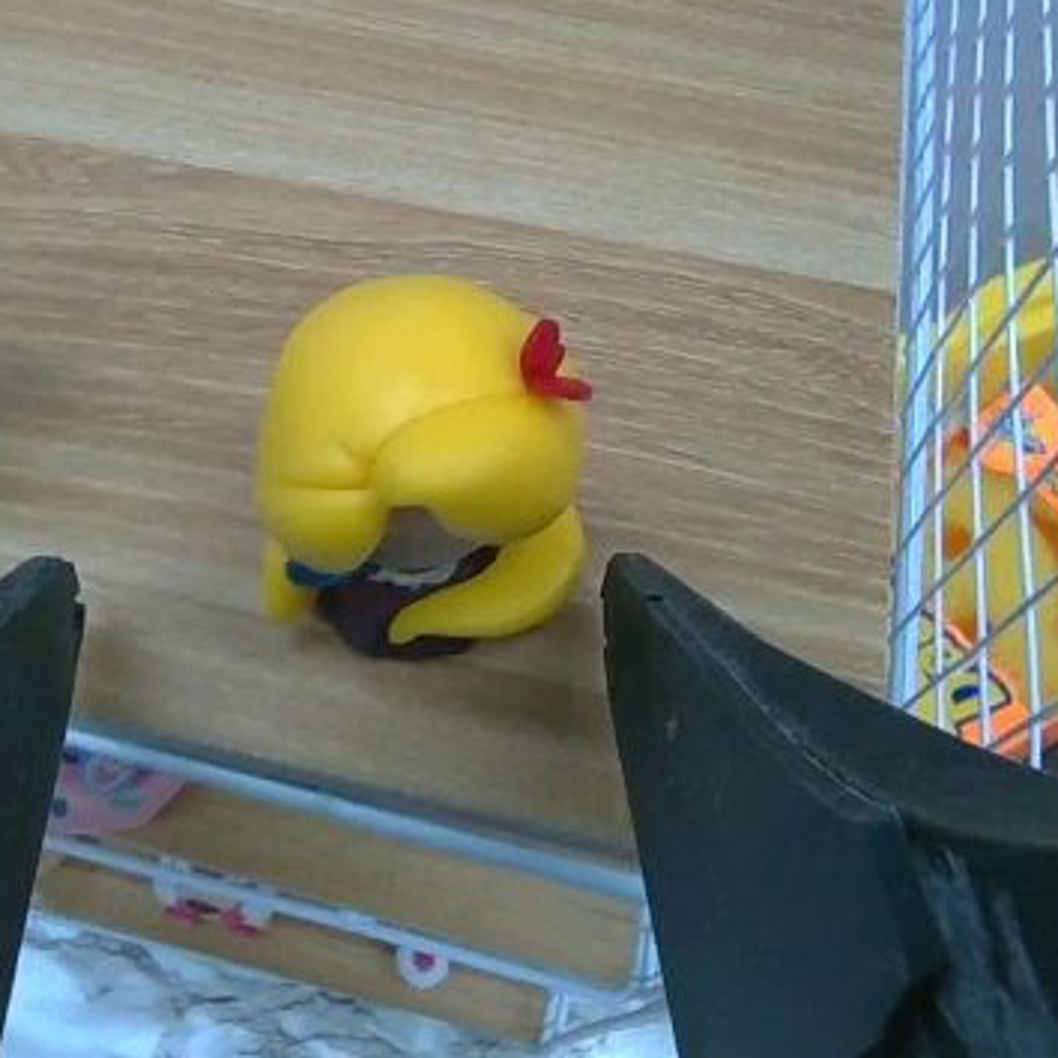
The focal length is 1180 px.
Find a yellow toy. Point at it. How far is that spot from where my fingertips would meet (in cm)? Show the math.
Where the fingertips would meet: pixel (337, 580), depth ≈ 14.9 cm
Yellow toy: pixel (419, 449), depth ≈ 11.2 cm
Ahead = object depth - fingertip depth = 11.2 - 14.9 = -3.7 cm
Right of the fingertips ≈ 0.9 cm
Down from the fingertips ≈ -1.7 cm
Straight-line distance = √(ahead² + right² + down²) = √((-3.7)² + 0.9² + (-1.7)²) = 4.2 cm
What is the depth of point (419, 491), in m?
0.113
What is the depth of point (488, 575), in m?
0.143
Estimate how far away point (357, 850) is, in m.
0.301
